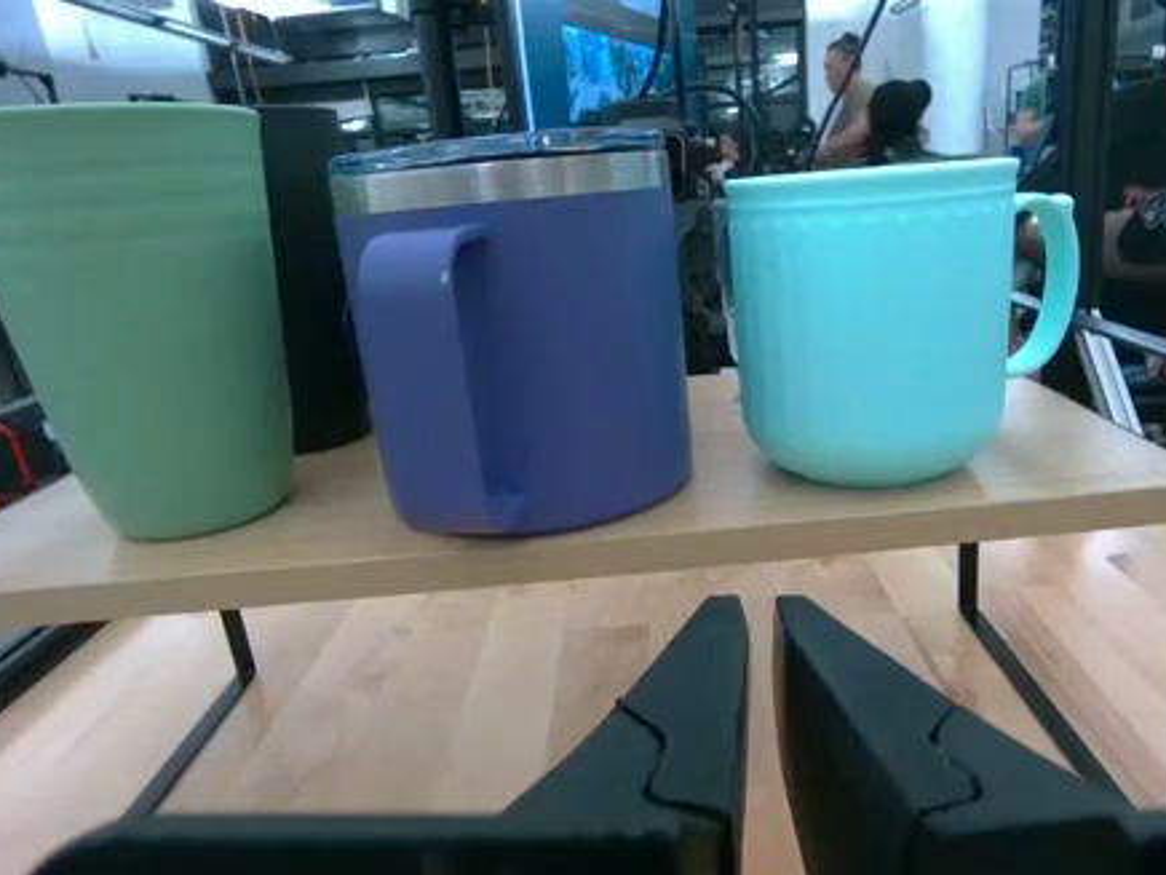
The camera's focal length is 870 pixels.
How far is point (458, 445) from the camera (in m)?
0.208
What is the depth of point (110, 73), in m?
3.242
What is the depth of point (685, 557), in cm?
25.0
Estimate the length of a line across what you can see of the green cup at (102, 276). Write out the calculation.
Real span ≈ 12.5 cm
Edge pixels: (83, 105), (131, 536)
Apparent span = √((131 − 83)² + (536 − 105)²) = 434 px
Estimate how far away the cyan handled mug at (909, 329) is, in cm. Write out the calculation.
Real span ≈ 8.9 cm
Edge pixels: (896, 165), (922, 480)
Apparent span = √((922 − 896)² + (480 − 165)²) = 316 px
Distance from the camera = focal length × real span / apparent span = 870 × 8.9 / 316 = 24.5 cm
